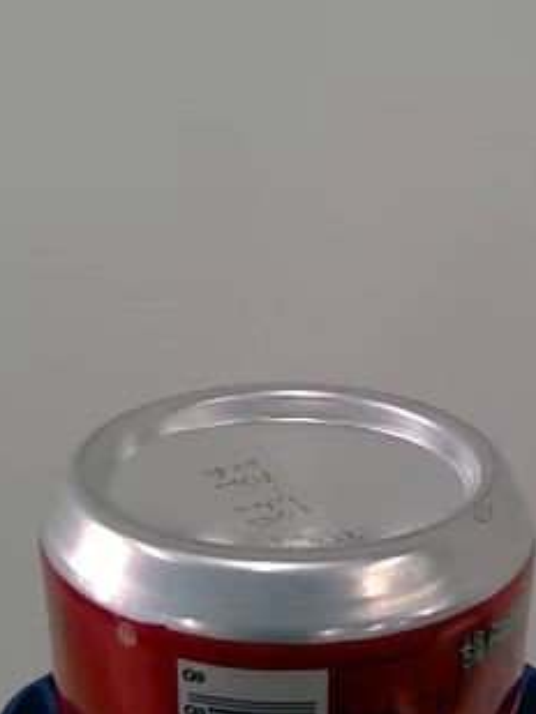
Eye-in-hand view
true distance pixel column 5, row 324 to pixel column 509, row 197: 12 cm.
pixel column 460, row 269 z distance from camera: 19 cm.
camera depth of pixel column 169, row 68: 20 cm.
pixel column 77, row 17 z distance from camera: 20 cm.
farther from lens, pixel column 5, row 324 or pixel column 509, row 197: Pixel column 5, row 324.
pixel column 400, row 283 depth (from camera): 20 cm.
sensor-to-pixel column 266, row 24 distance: 19 cm.
